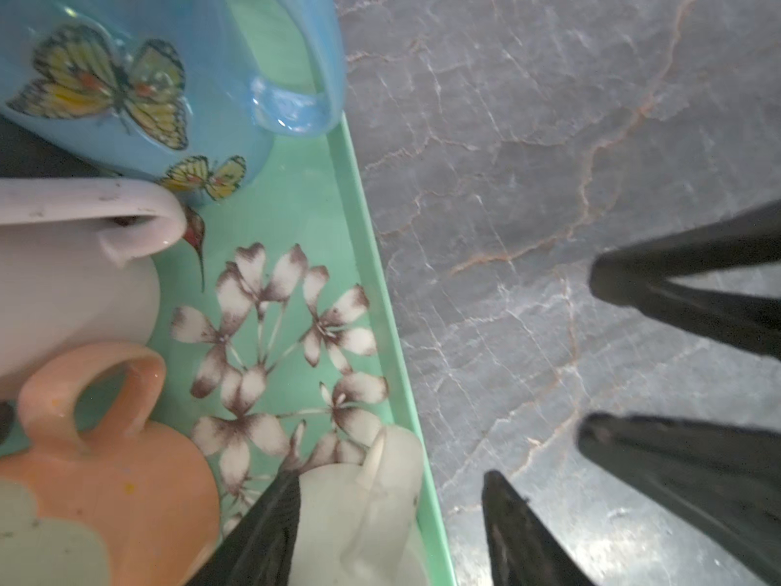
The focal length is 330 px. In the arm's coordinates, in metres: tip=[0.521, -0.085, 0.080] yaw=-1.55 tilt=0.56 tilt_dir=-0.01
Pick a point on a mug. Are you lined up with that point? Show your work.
Mug: pixel (42, 282)
Going straight down, the gripper lands at: (386, 422)
Error right in the image: about -0.117 m
Error up in the image: about 0.058 m
Image right, in the arm's axes = (cos(yaw), sin(yaw)) = (cos(-1.55), sin(-1.55)) = (0.021, -1.000)
Image up, in the arm's axes = (-sin(yaw), cos(yaw)) = (1.000, 0.021)
Move = error right * image right + error up * image up = -0.117 * (0.021, -1.000) + 0.058 * (1.000, 0.021) = (0.056, 0.118) m
Goal = tip + move = (0.521, -0.085) + (0.056, 0.118) = (0.577, 0.033) m
Length of the move = sqrt(0.056^2 + 0.118^2) = 0.131 m
Lined up (within 0.02 m)? 0.131 >= 0.02, so no
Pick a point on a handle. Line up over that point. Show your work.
Handle: pixel (51, 391)
Going straight down, the gripper lands at: (386, 422)
Error right in the image: about -0.110 m
Error up in the image: about 0.024 m
Image right, in the arm's axes = (cos(yaw), sin(yaw)) = (cos(-1.55), sin(-1.55)) = (0.021, -1.000)
Image up, in the arm's axes = (-sin(yaw), cos(yaw)) = (1.000, 0.021)
Move = error right * image right + error up * image up = -0.110 * (0.021, -1.000) + 0.024 * (1.000, 0.021) = (0.022, 0.111) m
Goal = tip + move = (0.521, -0.085) + (0.022, 0.111) = (0.543, 0.026) m
Length of the move = sqrt(0.022^2 + 0.111^2) = 0.113 m
Lined up already (within 0.02 m)? 0.113 >= 0.02, so no
